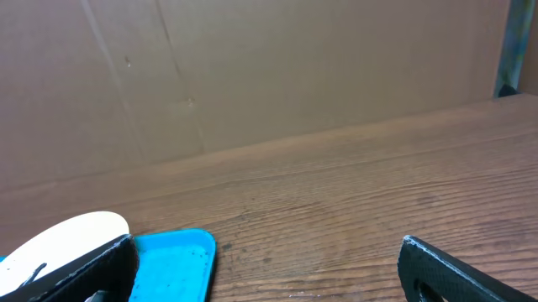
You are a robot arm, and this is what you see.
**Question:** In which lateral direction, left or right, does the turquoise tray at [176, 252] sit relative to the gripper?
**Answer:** Left

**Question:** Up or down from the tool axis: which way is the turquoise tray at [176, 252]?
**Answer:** Down

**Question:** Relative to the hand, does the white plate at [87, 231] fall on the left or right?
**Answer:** Left

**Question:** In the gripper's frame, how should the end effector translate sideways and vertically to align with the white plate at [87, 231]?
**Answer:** 272 mm left, then 209 mm down

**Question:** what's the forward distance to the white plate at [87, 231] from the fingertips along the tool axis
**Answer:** 245 mm

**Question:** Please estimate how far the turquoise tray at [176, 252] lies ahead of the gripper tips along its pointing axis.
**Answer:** 197 mm

